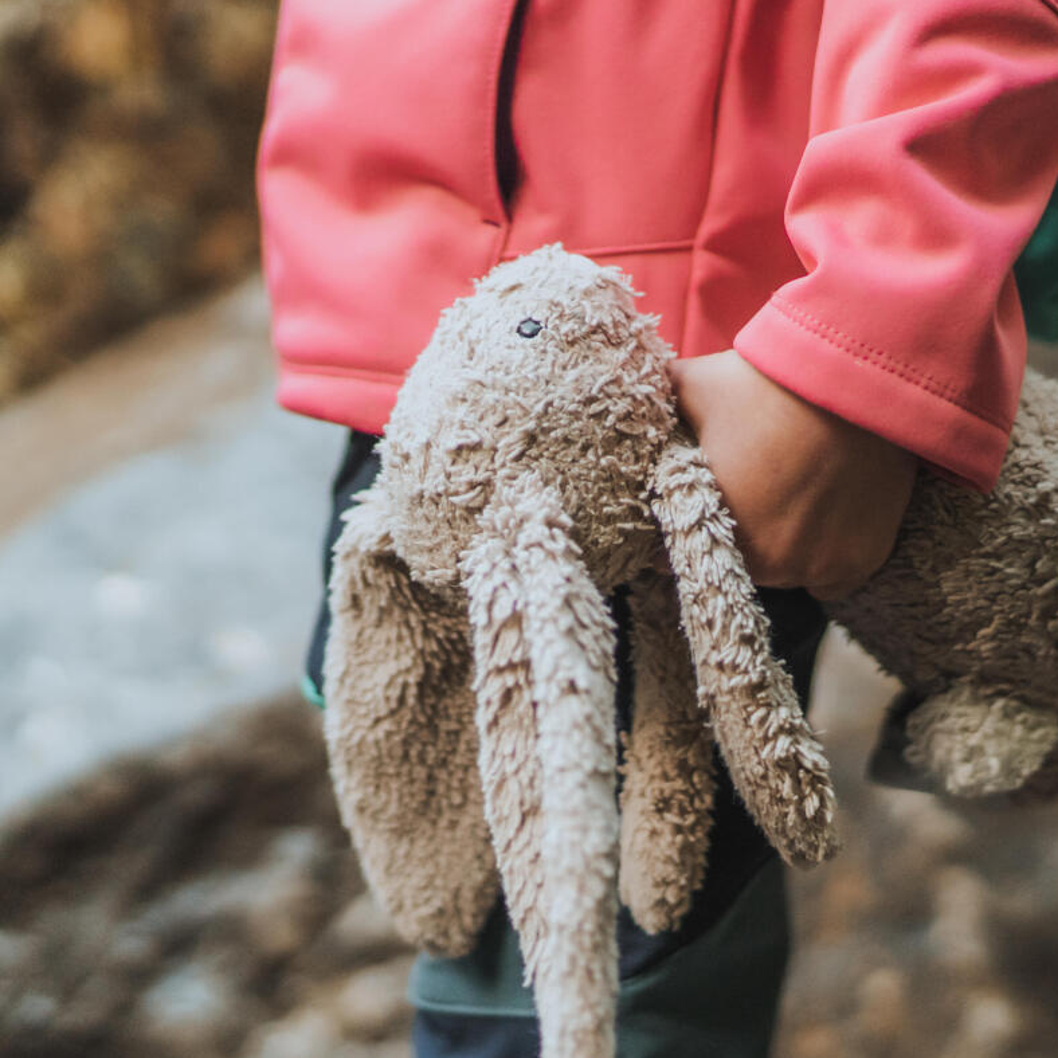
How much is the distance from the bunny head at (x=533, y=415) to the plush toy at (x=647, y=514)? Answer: ~49 mm
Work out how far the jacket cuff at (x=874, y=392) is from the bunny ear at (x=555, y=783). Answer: ~151 mm
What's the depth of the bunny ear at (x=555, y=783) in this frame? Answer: ~471 mm
